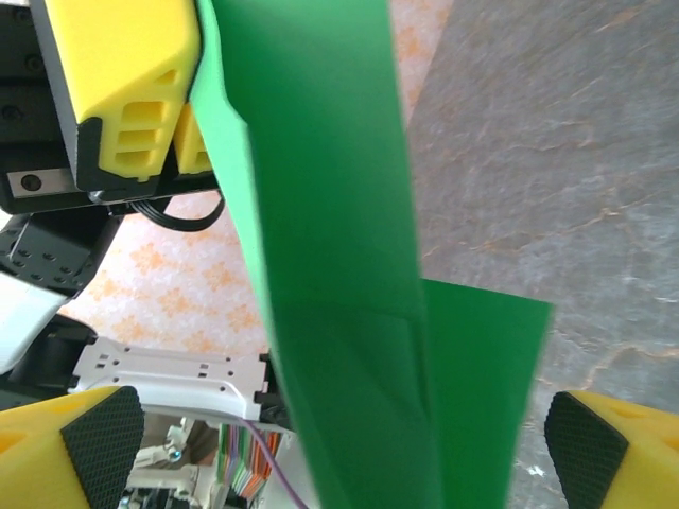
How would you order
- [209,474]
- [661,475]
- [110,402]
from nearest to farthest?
[661,475] < [110,402] < [209,474]

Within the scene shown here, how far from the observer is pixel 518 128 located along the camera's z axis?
407 millimetres

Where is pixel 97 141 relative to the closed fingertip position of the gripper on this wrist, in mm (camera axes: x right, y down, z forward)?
(-67, -65, 18)

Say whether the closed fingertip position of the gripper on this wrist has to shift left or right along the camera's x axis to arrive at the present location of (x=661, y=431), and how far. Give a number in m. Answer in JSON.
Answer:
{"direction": "right", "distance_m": 0.054}

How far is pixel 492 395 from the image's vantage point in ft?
0.296

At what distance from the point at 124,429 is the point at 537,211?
345 mm

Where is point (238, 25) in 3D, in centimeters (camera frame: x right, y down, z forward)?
(-2.1, -4.5, 8.1)

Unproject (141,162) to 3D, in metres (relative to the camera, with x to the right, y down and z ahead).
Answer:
(-0.064, -0.028, 0.130)

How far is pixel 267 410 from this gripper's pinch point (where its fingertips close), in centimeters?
38.5

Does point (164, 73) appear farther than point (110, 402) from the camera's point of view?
Yes

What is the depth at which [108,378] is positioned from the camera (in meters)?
0.420

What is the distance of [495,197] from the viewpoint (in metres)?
0.409

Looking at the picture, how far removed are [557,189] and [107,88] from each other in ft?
1.085

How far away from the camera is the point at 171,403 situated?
434 mm

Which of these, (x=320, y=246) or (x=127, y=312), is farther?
(x=127, y=312)

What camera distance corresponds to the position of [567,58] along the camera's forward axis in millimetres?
366

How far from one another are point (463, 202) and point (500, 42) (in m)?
0.197

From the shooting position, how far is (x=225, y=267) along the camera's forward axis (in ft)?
2.424

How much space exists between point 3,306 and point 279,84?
1.065ft

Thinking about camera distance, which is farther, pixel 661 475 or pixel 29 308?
pixel 29 308

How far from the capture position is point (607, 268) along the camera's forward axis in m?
0.273

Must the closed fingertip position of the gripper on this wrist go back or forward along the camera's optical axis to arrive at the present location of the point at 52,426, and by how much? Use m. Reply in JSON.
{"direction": "back", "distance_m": 0.023}

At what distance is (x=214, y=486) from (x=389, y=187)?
141.2cm

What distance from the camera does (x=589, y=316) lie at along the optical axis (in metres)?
0.276

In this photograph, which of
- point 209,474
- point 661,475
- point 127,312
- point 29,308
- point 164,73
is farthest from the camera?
point 209,474

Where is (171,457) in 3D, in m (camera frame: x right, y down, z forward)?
(-0.521, 0.624, 1.242)

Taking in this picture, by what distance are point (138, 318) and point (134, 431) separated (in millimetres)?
706
